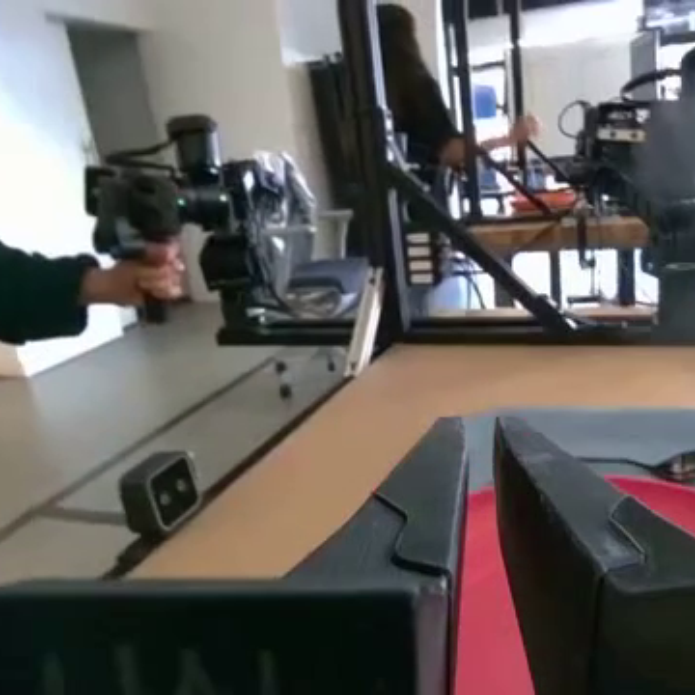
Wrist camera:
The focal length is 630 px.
Q: Along the tool's pointing axis, how far past the tip is the spoon seen at x=694, y=464?
A: 59.2 cm
B: 30.7 cm
A: B
Q: In the wrist cam, what up/down offset separates the end effector's pointing axis from the spoon seen at x=694, y=464?
A: 18.6 cm down
B: 18.6 cm up
A: A
Q: How far across, left or right, is the spoon seen at x=694, y=464 from the jaws?
A: 18.3 cm left
B: 18.3 cm right
A: B
